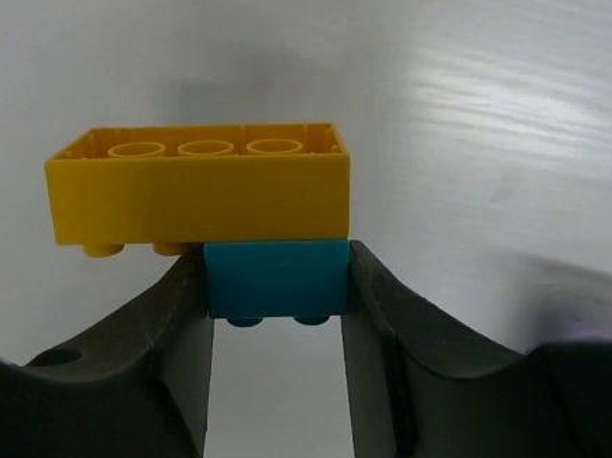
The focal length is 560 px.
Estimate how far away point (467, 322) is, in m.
0.215
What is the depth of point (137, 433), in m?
0.063
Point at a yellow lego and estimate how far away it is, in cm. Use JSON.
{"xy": [168, 188], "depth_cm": 11.8}
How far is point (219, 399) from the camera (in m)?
0.237
